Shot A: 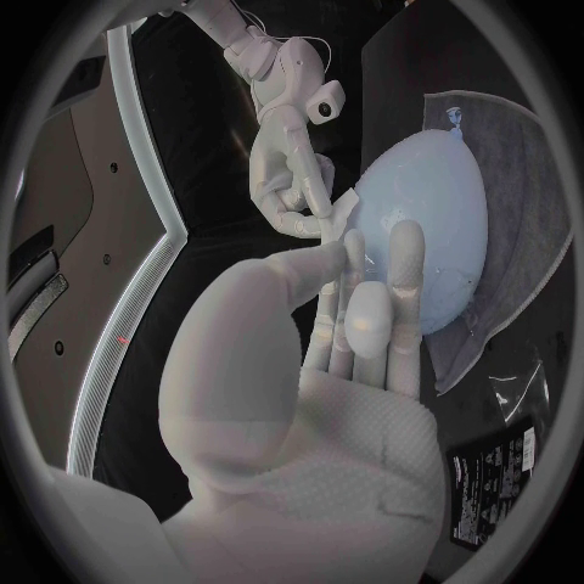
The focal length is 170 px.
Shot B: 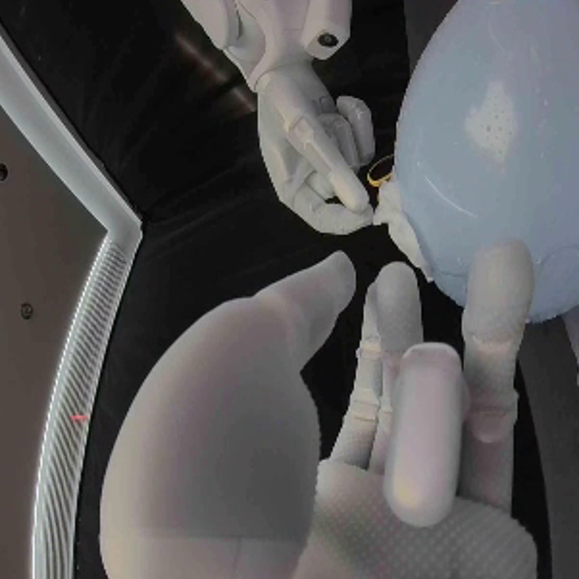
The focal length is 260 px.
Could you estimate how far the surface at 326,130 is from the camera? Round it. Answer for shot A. approx. 76 centimetres
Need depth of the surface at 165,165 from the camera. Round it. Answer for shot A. approx. 102 centimetres
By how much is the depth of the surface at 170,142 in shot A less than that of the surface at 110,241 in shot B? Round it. 45 centimetres
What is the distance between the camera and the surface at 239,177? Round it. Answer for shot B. approx. 127 centimetres
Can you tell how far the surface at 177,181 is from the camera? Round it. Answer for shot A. approx. 111 centimetres
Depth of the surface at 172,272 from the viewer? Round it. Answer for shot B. approx. 119 centimetres
